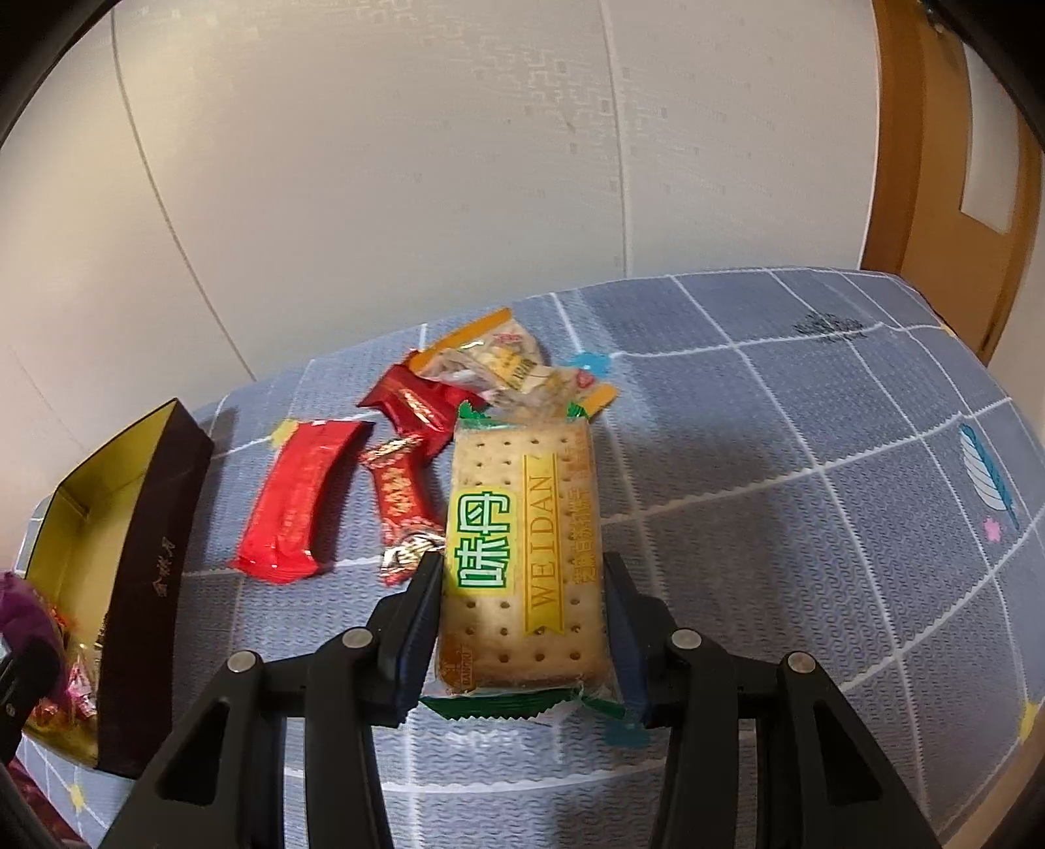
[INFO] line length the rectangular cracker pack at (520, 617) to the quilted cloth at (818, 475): 168 millimeters.
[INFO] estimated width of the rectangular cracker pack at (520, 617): 45 millimeters.
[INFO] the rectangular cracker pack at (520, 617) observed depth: 103 millimeters.
